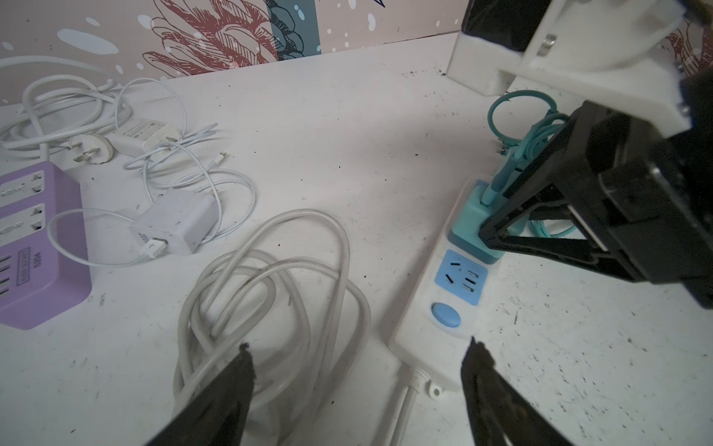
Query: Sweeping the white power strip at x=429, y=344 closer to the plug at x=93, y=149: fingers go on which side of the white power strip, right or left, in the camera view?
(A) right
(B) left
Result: (A)
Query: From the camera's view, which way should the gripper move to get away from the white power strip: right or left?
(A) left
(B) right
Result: (A)
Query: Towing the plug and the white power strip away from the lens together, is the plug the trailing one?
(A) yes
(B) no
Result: (B)
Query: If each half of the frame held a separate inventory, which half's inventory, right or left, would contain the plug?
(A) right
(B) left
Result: (B)
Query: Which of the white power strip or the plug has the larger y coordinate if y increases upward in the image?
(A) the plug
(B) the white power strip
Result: (A)
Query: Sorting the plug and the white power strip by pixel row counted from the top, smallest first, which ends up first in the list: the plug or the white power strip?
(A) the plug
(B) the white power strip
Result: (A)
